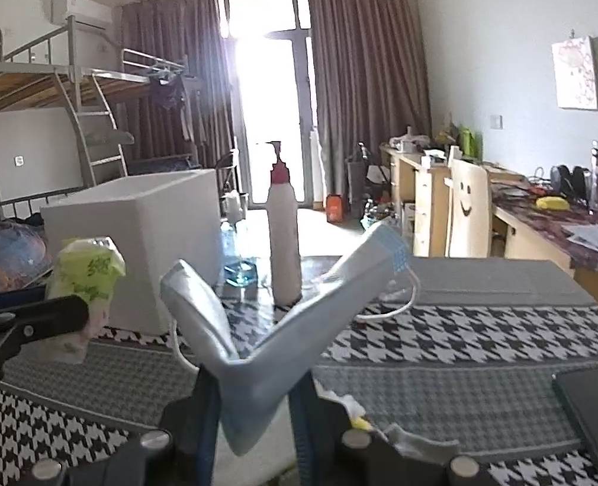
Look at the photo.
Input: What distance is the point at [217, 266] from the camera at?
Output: 47.0 cm.
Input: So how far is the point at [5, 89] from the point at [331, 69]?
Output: Estimated: 297.6 cm.
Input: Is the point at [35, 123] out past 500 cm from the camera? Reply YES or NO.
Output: NO
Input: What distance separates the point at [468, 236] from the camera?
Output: The camera is 115.5 cm from the point at [468, 236].
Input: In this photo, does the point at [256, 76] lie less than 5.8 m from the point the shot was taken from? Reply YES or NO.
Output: YES
